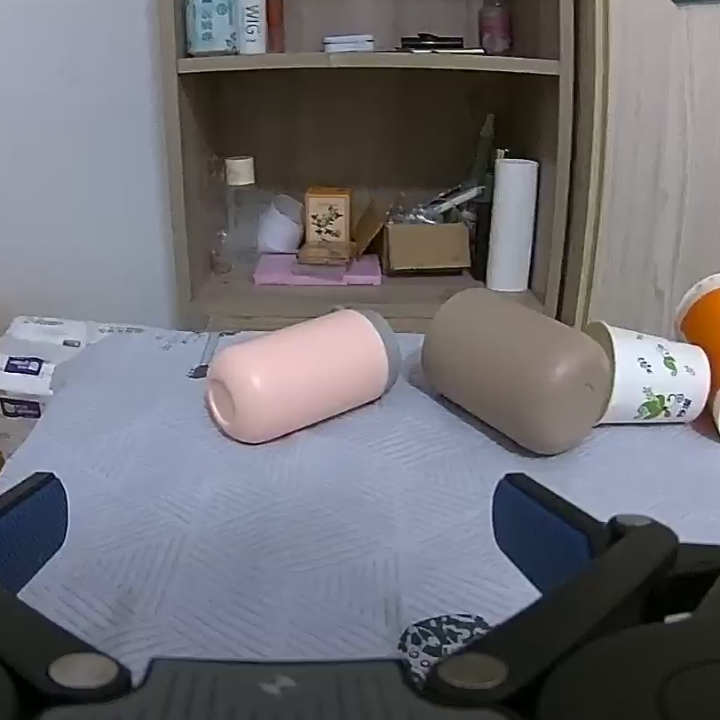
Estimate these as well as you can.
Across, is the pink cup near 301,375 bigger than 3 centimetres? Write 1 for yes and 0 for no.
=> 1
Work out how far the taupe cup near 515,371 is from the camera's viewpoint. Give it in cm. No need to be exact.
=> 36
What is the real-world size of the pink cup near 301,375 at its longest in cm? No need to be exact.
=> 13
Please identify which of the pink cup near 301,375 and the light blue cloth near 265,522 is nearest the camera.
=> light blue cloth
